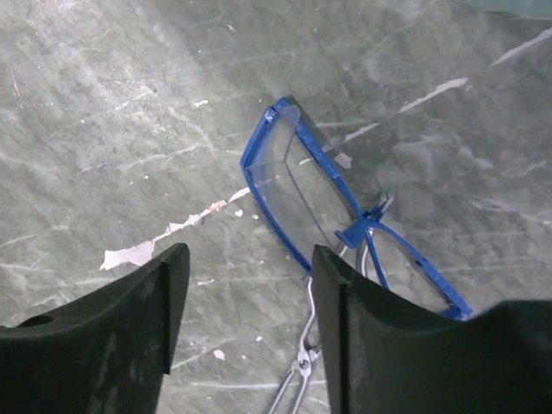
Depth to the silver forceps at (302, 364), please. In centimetres, please. -> 22.8
Figure out whether the point at (297, 78) or the point at (162, 285) is nearer the camera. -> point at (162, 285)
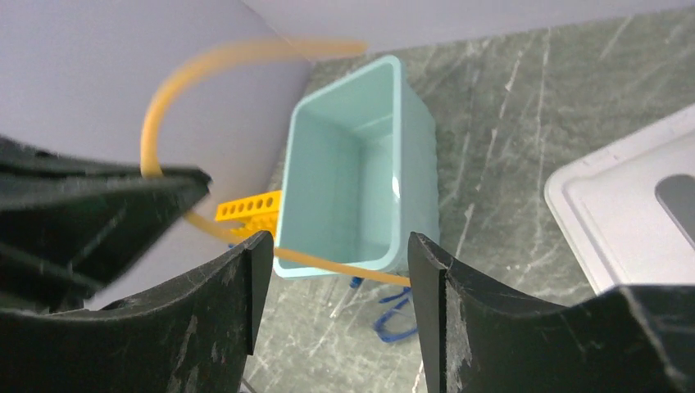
Depth to the bin at (361, 181), please. In centimetres, please. -> 64.2
Figure out whether the point at (598, 40) or the point at (88, 23) is nearer the camera. -> point at (598, 40)
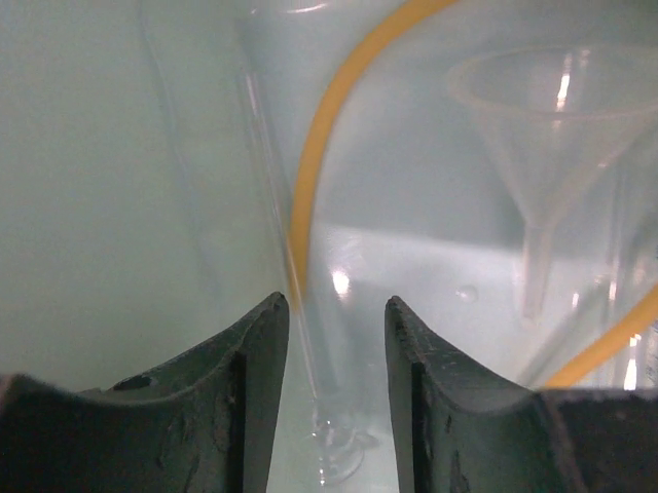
Depth to the point at (141, 379), please. In centimetres, please. -> 8.1
Figure out whether the point at (269, 207) or the point at (393, 68) is nearer the camera. -> point at (393, 68)
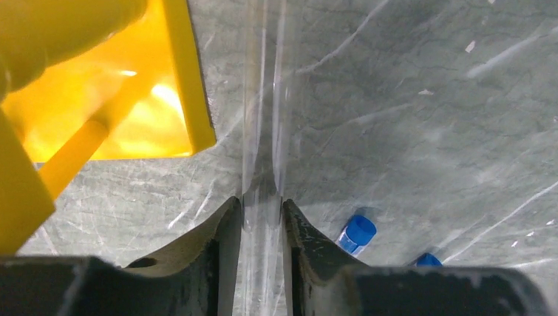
Depth to the yellow rack at (110, 97), please. In centimetres, please. -> 10.8
Figure out whether the worktop at (443, 134) or the point at (362, 37) is nearer the camera. -> point at (362, 37)
